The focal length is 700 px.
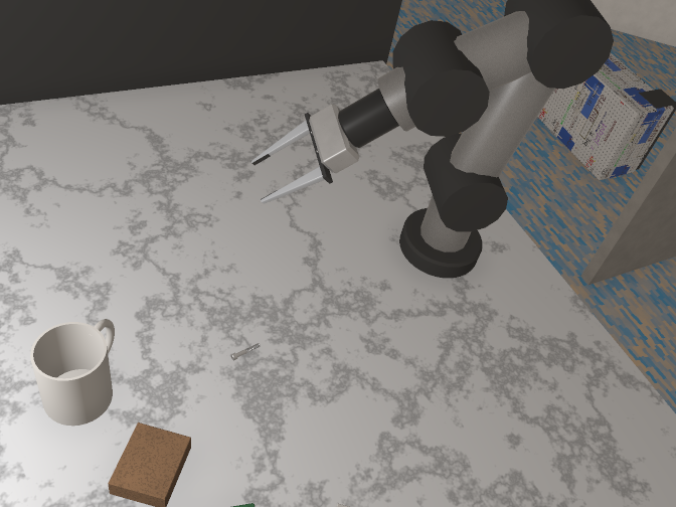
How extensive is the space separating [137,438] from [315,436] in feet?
0.718

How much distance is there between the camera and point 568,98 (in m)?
2.727

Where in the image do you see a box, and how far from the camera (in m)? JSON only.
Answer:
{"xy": [150, 466], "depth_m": 0.813}

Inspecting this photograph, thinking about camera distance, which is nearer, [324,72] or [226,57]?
[226,57]

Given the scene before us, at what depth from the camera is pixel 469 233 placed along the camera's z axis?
1107 mm

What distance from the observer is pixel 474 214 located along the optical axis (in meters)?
1.036

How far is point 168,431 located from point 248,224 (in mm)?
393

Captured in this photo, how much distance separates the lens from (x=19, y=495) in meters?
0.797

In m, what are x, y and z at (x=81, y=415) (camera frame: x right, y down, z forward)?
(-0.305, 0.194, 0.850)

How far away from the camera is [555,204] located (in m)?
2.542

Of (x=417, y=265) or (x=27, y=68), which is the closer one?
(x=417, y=265)

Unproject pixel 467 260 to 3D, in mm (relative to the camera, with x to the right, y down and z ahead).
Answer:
(207, 10, 1115)

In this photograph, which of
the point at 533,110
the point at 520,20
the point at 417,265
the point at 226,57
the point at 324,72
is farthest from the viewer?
the point at 324,72

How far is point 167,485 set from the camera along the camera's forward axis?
0.801m

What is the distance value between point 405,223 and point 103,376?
0.537 metres

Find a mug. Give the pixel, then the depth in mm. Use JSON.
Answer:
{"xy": [70, 360], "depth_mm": 891}

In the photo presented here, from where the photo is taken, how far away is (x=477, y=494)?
0.884 meters

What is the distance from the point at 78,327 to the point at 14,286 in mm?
200

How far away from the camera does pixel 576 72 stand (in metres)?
0.866
